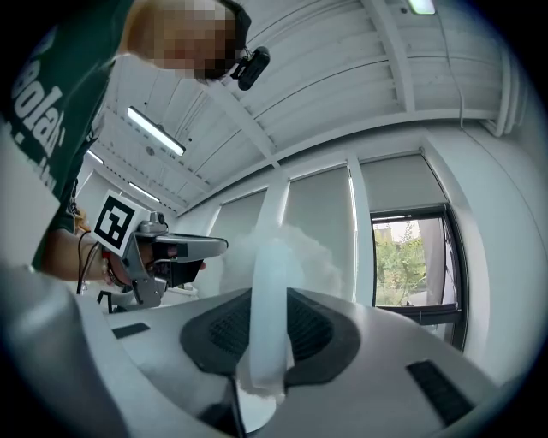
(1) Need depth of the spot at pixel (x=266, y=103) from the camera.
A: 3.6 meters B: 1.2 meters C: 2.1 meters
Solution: B
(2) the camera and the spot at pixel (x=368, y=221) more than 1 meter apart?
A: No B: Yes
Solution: A
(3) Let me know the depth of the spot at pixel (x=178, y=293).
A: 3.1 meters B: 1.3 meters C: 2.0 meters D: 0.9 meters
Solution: B
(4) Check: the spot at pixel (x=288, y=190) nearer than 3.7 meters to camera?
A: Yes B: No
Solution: A
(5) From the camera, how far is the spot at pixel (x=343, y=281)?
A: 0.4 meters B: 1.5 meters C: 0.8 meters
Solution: C
